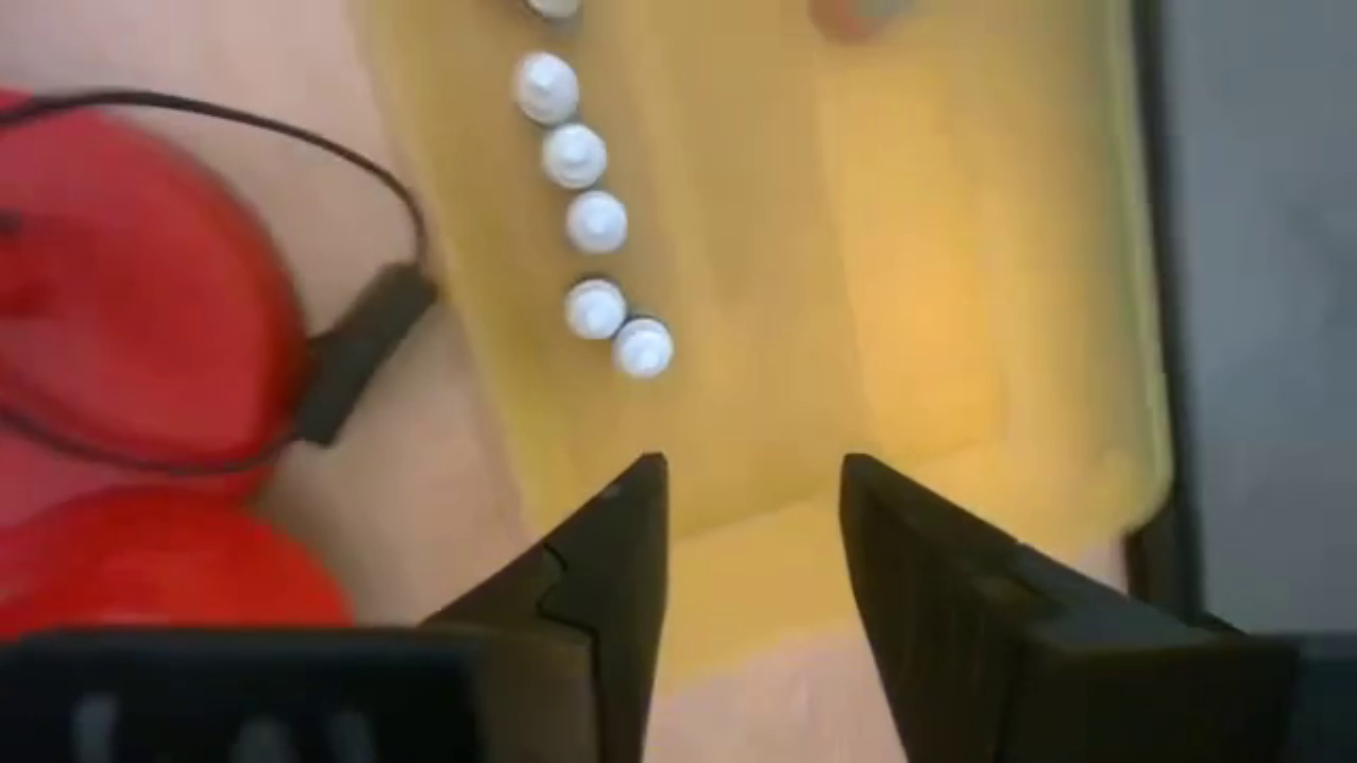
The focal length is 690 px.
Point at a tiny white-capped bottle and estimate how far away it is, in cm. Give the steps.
Location: (543, 77)
Edge pixels: (548, 54), (548, 123)
Span in the image = 123 - 54 = 69 px
True span: about 1.8 cm
Distance = focal length * true span / span in the image = 690 * 1.8 / 69 = 18.0 cm
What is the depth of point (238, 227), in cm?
20.5
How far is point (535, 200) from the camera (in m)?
0.229
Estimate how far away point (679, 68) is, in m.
0.229
